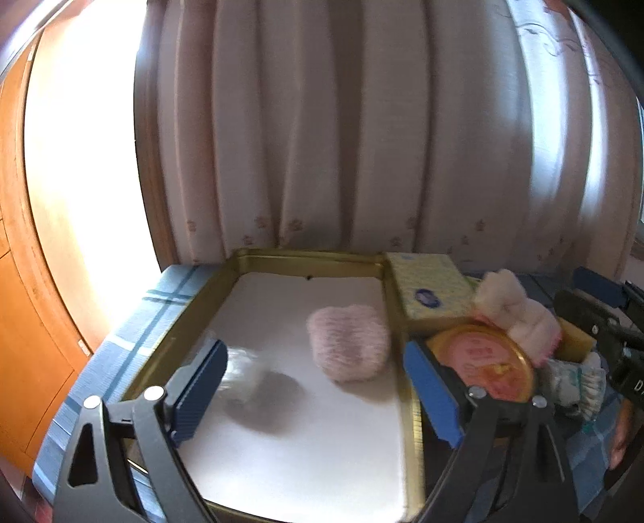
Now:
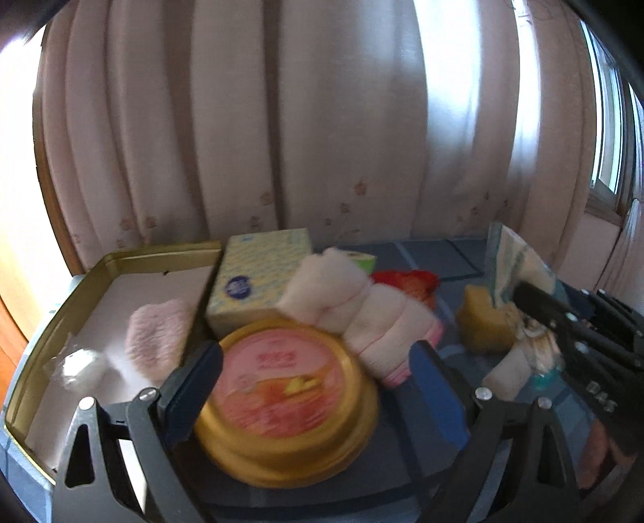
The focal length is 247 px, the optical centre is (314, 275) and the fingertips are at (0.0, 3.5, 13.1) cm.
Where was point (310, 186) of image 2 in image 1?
[445, 218]
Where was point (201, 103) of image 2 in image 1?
[371, 125]
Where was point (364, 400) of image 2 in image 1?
[530, 379]
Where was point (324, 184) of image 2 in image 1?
[455, 219]
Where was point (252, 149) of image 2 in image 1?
[409, 178]
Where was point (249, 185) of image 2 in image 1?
[400, 209]
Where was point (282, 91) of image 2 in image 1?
[437, 133]
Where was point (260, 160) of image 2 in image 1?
[414, 189]
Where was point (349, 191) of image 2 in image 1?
[471, 226]
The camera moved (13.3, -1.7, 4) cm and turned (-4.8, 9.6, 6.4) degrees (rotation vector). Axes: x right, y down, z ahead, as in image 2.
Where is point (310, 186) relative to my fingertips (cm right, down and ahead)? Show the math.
In image 1: (445, 218)
Lens distortion: too large to triangulate
Depth: about 30.4 cm
Right of the camera: about -0.6 cm
Down from the camera: about -11.5 cm
Offset = (right, down, depth) - fingertips = (-0.6, -11.5, 30.4) - (0.0, 3.5, 13.1) = (-0.6, -15.0, 17.3) cm
Would closing now pinch that exact spot? no
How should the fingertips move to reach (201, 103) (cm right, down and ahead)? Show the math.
In image 1: (371, 125)
Lens distortion: too large to triangulate
Depth: about 20.4 cm
Right of the camera: about -12.7 cm
Down from the camera: about -19.1 cm
Offset = (right, down, depth) - fingertips = (-12.7, -19.1, 20.4) - (0.0, 3.5, 13.1) = (-12.7, -22.6, 7.3) cm
Would closing now pinch that exact spot? no
